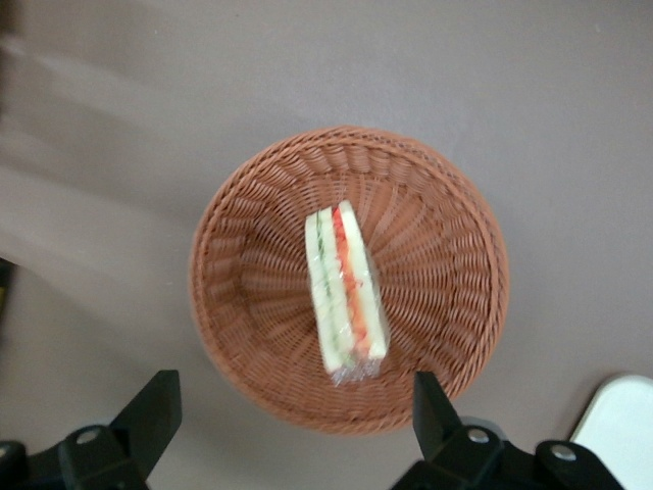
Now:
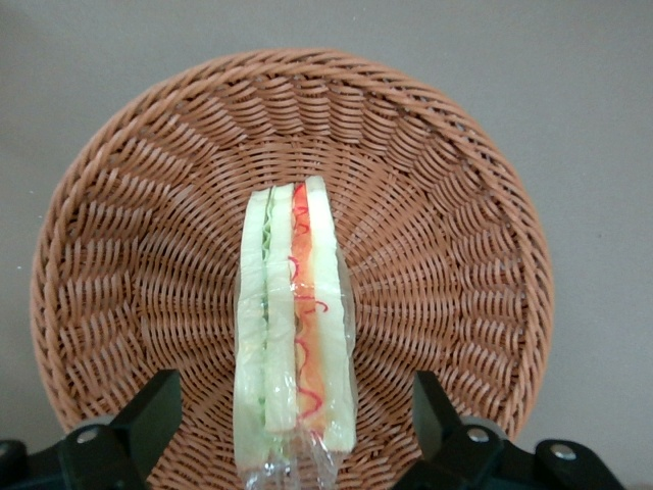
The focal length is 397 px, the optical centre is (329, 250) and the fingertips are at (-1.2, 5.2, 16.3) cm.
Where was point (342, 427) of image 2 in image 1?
[378, 346]
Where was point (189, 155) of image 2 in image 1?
[263, 199]
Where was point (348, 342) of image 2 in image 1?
[376, 301]
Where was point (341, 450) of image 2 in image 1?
[379, 358]
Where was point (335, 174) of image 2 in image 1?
[356, 194]
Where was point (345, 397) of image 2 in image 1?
[377, 330]
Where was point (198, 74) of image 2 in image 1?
[264, 154]
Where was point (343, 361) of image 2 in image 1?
[374, 312]
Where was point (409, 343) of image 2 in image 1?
[422, 295]
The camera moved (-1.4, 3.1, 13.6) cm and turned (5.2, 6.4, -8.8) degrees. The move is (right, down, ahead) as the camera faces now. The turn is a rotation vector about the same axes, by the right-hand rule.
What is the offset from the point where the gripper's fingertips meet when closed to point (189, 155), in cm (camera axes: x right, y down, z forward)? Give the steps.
Match in image 1: (263, 199)
Lens distortion: small
Without the rotation = (263, 199) rotated by (-5.2, -6.4, 8.8) degrees = (223, 221)
Disparity in y = 221 - 155 = 66 px
Pixels from centre = 221 - 250 = -29 px
Depth = (focal length * move down - pixels from centre * move ahead) / disparity = (397 * 3.1 - (-29) * 13.6) / 66 = (1230.7 - (-394.4)) / 66 = 1625.1 / 66 = 24.6 cm
Right of the camera = (x - centre x) * depth / focal length = (189 - 329) * 24.6 / 397 = -8.7 cm
Down from the camera = (y - centre y) * depth / focal length = (155 - 250) * 24.6 / 397 = -5.9 cm
Offset = (right, down, depth) - fingertips = (-8.7, -5.9, 24.6) - (-1.2, 5.2, 16.3) = (-7.5, -11.1, 8.3) cm
Between the fingers? no
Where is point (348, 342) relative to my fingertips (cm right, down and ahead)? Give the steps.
Match in image 1: (376, 301)
Lens distortion: small
Without the rotation = (376, 301) rotated by (-5.2, -6.4, 8.8) degrees = (321, 341)
Disparity in x = 321 - 348 = -27 px
Pixels from centre = 321 - 329 = -8 px
Depth = (focal length * move right - pixels from centre * move ahead) / disparity = (397 * (-1.4) - (-8) * 13.6) / (-27) = (-555.8 - (-108.8)) / (-27) = -447 / (-27) = 16.6 cm
Right of the camera = (x - centre x) * depth / focal length = (348 - 329) * 16.6 / 397 = 0.8 cm
Down from the camera = (y - centre y) * depth / focal length = (342 - 250) * 16.6 / 397 = 3.8 cm
Offset = (right, down, depth) - fingertips = (0.8, 3.8, 16.6) - (-1.2, 5.2, 16.3) = (2.0, -1.4, 0.3) cm
Between the fingers? maybe
